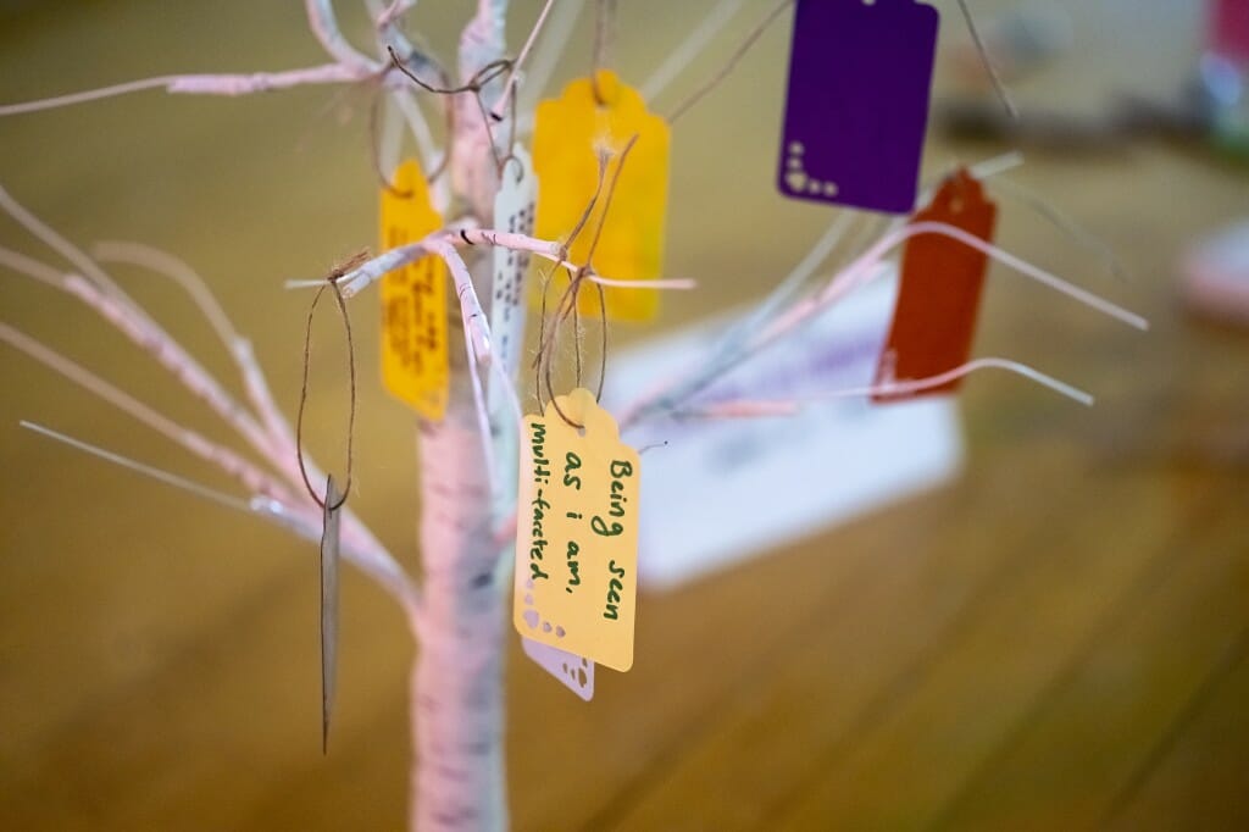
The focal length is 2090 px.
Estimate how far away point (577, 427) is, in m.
0.607
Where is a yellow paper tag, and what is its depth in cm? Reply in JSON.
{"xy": [578, 532], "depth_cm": 61.9}
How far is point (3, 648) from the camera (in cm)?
101.7
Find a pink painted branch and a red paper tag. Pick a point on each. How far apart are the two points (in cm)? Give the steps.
Pink painted branch: pixel (872, 271), depth: about 72.4 cm
Red paper tag: pixel (939, 290), depth: about 74.2 cm
Offset across the image: about 2.7 cm
Depth offset = 74.2 - 72.4 = 1.8 cm
Distance = sqrt(offset across the image^2 + depth offset^2) = sqrt(2.7^2 + 1.8^2) = 3.2 cm
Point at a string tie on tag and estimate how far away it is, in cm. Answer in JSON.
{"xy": [353, 376], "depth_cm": 62.6}
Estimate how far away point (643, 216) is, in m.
0.725
